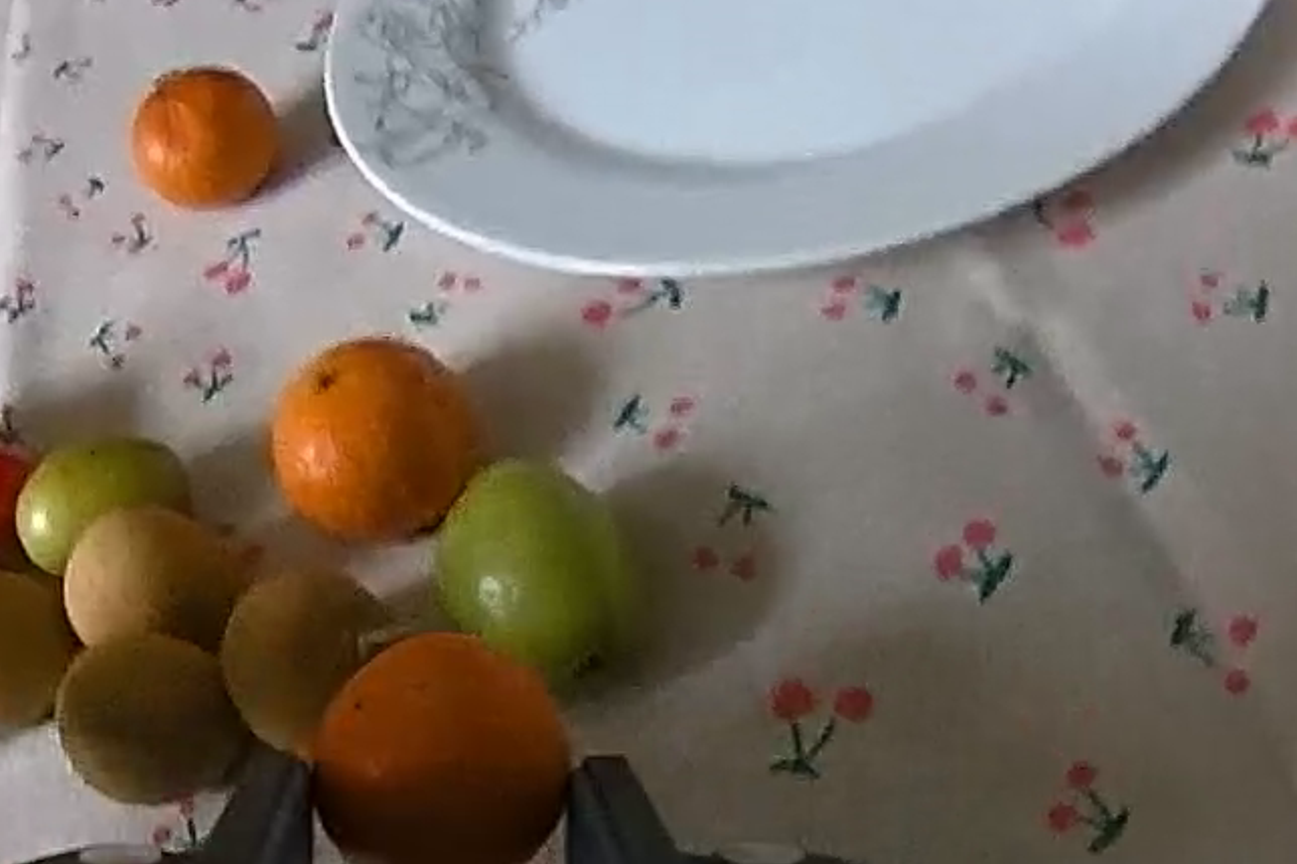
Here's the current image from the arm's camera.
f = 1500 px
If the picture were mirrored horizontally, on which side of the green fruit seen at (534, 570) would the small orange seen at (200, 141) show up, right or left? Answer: Right.
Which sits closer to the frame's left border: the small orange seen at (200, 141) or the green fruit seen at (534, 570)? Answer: The small orange.
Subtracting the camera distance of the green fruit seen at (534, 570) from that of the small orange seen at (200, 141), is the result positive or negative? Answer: Positive.
